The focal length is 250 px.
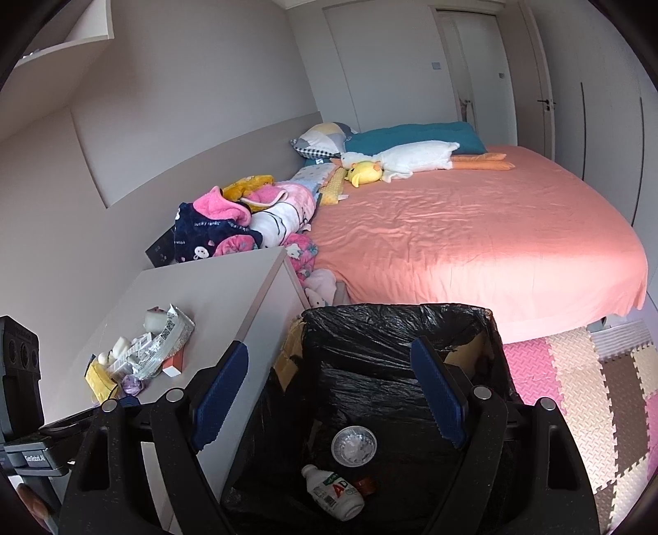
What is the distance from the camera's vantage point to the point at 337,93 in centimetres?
224.7

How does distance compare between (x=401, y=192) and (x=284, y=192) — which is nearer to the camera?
(x=284, y=192)

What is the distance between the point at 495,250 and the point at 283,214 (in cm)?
74.9

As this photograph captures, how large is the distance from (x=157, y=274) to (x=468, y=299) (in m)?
0.929

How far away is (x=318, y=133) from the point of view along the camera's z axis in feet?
5.631

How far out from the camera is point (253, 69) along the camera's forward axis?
3.797ft

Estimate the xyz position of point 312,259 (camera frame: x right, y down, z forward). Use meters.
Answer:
(-0.059, -0.060, 0.848)

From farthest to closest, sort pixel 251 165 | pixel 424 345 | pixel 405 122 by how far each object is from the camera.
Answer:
pixel 405 122 > pixel 251 165 > pixel 424 345

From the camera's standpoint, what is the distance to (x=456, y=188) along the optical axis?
3.599 feet

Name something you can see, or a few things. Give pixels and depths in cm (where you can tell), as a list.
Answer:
- black bag (391, 316): 38.6 cm
- pink sheet (472, 231): 80.7 cm
- orange cap (365, 485): 30.9 cm
- white AD bottle (335, 498)
- silver foil cup (354, 446): 37.9 cm
- grey table (214, 296): 38.0 cm

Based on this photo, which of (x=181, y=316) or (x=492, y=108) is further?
(x=492, y=108)

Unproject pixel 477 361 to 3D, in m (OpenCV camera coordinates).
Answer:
(0.252, 0.144, 0.360)

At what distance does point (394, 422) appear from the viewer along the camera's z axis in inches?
16.16

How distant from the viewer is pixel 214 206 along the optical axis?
0.642m

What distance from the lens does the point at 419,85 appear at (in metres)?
2.045

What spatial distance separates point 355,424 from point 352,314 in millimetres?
226

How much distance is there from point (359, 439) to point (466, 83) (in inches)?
171.59

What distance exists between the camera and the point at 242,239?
611mm
